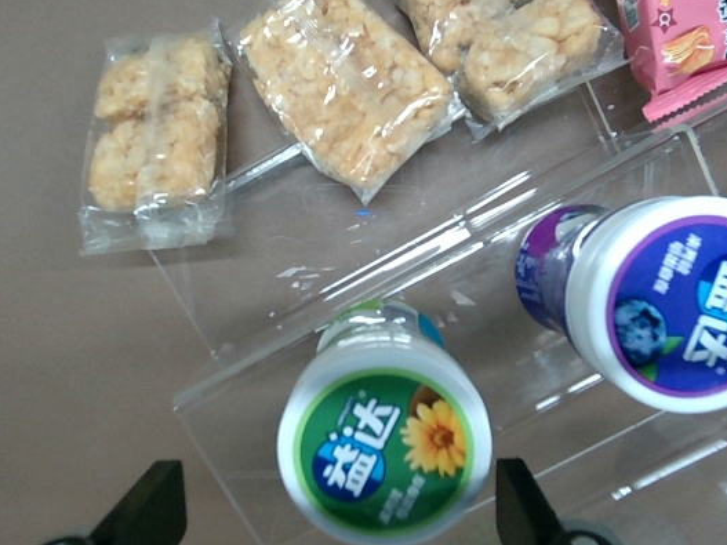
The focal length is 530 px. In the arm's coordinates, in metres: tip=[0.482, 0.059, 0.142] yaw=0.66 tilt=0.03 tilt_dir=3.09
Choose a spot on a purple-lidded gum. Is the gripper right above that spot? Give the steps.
Purple-lidded gum: pixel (684, 302)
Going straight down, the gripper lands at: (345, 464)
Error right in the picture ≈ 0.085 m
Error up in the picture ≈ 0.049 m
Picture right, in the arm's axes = (cos(yaw), sin(yaw)) = (cos(0.66), sin(0.66)) = (0.790, 0.613)
Picture up, in the arm's axes = (-sin(yaw), cos(yaw)) = (-0.613, 0.790)
Move = error right × picture right + error up × picture up = 0.085 × (0.790, 0.613) + 0.049 × (-0.613, 0.790) = (0.037, 0.091) m
Target = tip + move = (0.482, 0.059) + (0.037, 0.091) = (0.519, 0.150) m
Distance to move = √(0.037² + 0.091²) = 0.098 m
Lined up (within 0.02 m)? 0.098 ≥ 0.02, so no
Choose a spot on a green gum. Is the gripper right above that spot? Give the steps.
Green gum: pixel (385, 439)
Going straight down, the gripper lands at: (345, 464)
Error right in the picture ≈ 0.012 m
Error up in the picture ≈ 0.016 m
Picture right, in the arm's axes = (cos(yaw), sin(yaw)) = (cos(0.66), sin(0.66)) = (0.790, 0.613)
Picture up, in the arm's axes = (-sin(yaw), cos(yaw)) = (-0.613, 0.790)
Move = error right × picture right + error up × picture up = 0.012 × (0.790, 0.613) + 0.016 × (-0.613, 0.790) = (0.000, 0.020) m
Target = tip + move = (0.482, 0.059) + (0.000, 0.020) = (0.482, 0.079) m
Distance to move = √(0.000² + 0.020²) = 0.02000 m
Lined up (within 0.02 m)? 0.02000 ≥ 0.02, so no
